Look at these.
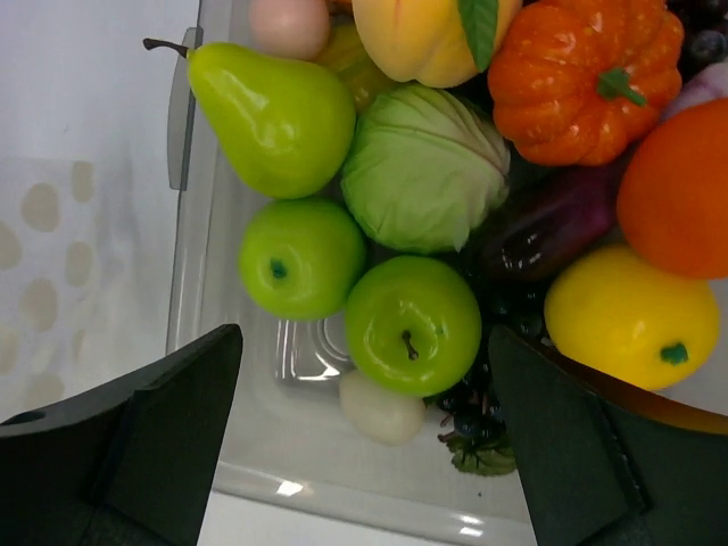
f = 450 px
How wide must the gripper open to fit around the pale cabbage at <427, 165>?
From the image, the width of the pale cabbage at <427, 165> is estimated at 3.5 inches.
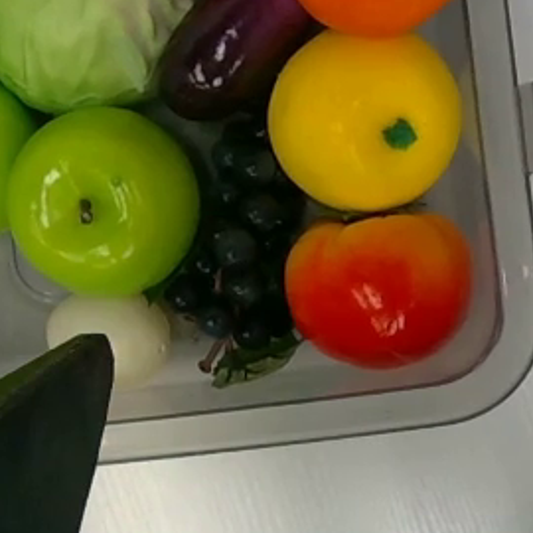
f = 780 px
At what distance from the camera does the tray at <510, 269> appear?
The range from the camera to the tray at <510, 269> is 11.4 inches.
